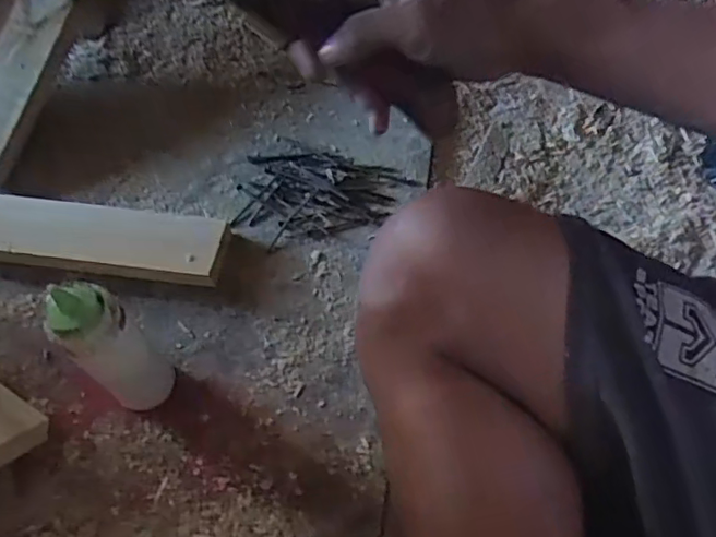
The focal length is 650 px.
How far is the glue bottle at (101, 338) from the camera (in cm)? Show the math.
Edges: (47, 286), (168, 397)
Real size ≈ 13.5 cm
Size in pixels = sqrt((168 - 47)^2 + (397 - 286)^2) = 164 px
Depth = focal length * real size / size in pixels = 650 * 13.5 / 164 = 53.5 cm
